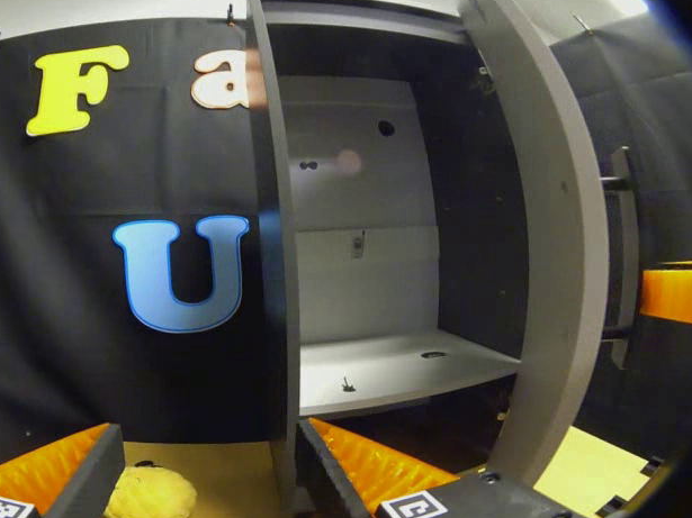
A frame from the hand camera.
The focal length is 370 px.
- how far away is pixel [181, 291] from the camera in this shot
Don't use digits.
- Seventy-five centimetres
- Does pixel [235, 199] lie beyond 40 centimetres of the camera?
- Yes
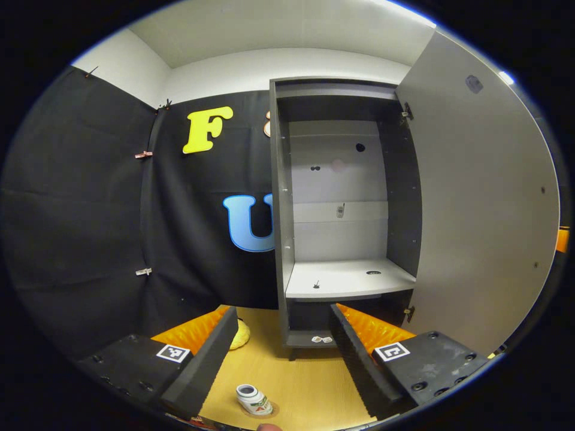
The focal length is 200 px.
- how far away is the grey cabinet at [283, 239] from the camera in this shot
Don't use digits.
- Forty-four centimetres
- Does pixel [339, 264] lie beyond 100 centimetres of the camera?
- No
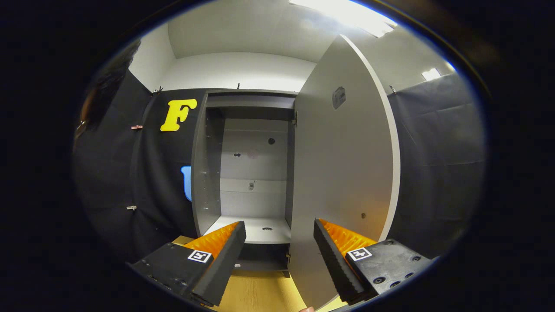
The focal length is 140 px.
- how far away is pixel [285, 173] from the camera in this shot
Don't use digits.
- Seventy-two centimetres
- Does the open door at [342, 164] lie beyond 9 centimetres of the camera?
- Yes
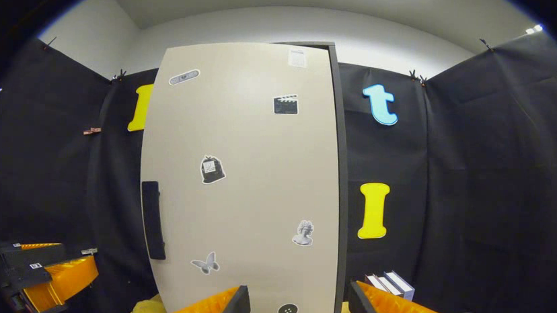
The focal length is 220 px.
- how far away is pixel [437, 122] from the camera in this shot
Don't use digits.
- Eighty-eight centimetres
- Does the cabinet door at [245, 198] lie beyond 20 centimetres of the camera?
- Yes
